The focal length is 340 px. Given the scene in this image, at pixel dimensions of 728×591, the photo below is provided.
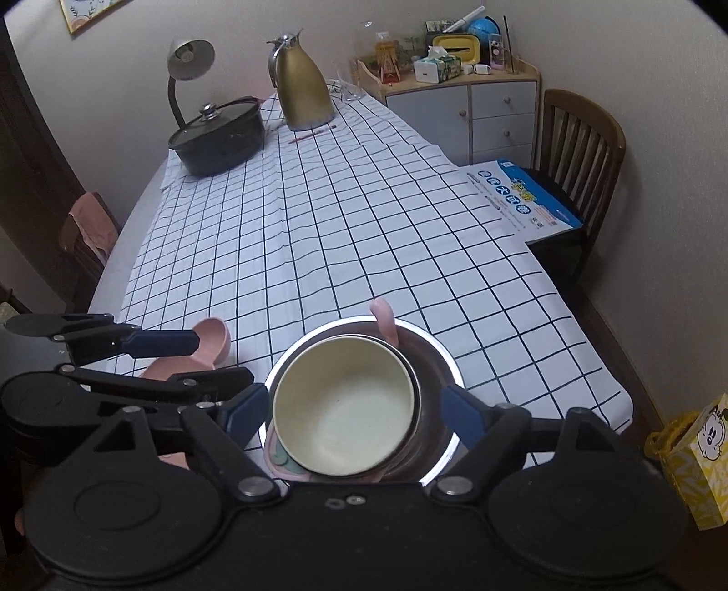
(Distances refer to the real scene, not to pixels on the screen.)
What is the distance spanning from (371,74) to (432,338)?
945 mm

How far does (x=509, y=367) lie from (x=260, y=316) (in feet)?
1.04

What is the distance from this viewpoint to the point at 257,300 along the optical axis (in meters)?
0.46

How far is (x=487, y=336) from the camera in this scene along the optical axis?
359 mm

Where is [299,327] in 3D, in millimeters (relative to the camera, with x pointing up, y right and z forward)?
(-22, -73, 419)

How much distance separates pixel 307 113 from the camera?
2.631 ft

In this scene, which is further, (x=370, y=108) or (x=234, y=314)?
(x=370, y=108)

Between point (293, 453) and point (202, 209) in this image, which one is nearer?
point (293, 453)

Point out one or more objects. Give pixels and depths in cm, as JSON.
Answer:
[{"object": "lamp", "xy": [186, 58], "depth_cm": 66.2}, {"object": "gold jug", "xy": [299, 86], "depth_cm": 74.0}, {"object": "wooden chair", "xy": [577, 150], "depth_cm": 85.1}, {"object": "black lidded pot", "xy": [218, 136], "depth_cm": 68.6}]

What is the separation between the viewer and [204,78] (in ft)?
3.09

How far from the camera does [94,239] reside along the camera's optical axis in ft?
3.41

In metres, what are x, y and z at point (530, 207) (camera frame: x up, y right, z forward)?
(0.311, 0.525, 0.901)

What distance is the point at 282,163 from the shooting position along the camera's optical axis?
71.5 cm

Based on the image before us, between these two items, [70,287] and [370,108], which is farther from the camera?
[70,287]

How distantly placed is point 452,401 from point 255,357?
0.33 m

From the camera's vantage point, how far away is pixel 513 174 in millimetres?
1015

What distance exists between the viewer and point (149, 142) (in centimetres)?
104.6

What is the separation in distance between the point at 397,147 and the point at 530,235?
1.469 ft
